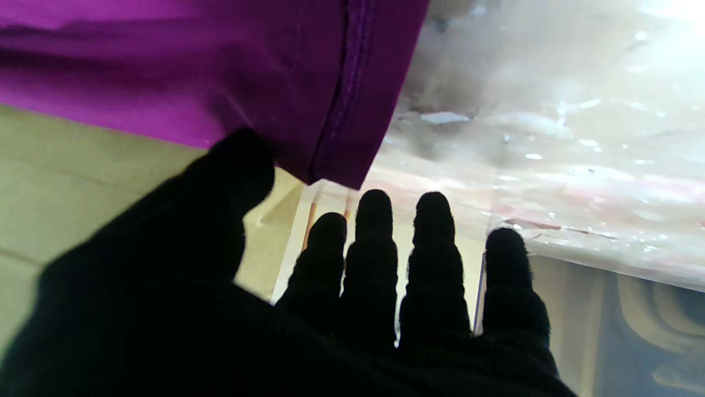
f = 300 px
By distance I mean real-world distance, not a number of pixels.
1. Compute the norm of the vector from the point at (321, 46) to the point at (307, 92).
0.6 inches
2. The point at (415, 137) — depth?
6.2 inches
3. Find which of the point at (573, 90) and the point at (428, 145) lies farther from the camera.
the point at (428, 145)
